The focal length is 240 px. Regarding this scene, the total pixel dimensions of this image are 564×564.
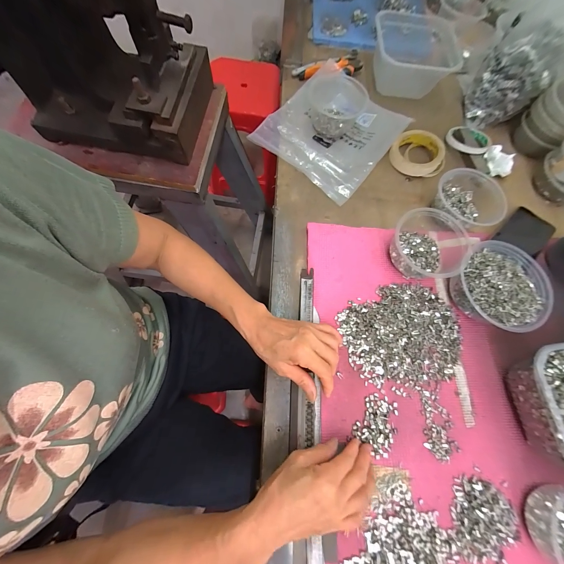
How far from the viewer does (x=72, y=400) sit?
0.226 metres

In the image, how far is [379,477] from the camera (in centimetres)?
31.8

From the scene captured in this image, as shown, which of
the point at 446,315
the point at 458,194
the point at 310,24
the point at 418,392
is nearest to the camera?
the point at 418,392

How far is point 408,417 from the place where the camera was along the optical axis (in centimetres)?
34.3

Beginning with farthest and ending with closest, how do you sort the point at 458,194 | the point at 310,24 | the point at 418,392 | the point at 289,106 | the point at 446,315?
1. the point at 310,24
2. the point at 289,106
3. the point at 458,194
4. the point at 446,315
5. the point at 418,392

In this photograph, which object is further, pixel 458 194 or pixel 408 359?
pixel 458 194

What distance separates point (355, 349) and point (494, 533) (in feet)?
0.880

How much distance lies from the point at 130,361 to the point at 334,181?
44.6 centimetres

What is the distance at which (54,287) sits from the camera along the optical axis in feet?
0.673

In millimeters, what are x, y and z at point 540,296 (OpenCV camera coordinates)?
(381, 21, 356)

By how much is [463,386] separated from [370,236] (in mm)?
271

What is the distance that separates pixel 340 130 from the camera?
0.497 meters

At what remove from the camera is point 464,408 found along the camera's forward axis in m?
0.351

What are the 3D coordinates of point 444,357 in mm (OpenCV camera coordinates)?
(249, 116, 370)

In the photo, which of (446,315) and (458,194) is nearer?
(446,315)

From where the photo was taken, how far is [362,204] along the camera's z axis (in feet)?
1.503

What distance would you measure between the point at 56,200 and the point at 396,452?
0.474m

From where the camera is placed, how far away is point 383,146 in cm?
47.2

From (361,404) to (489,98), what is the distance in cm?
66.7

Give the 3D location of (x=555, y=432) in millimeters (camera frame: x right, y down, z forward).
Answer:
(329, 181, 291)

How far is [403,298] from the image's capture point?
15.09 inches

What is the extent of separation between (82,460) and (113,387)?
0.230ft

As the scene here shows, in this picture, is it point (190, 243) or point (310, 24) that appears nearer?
point (190, 243)
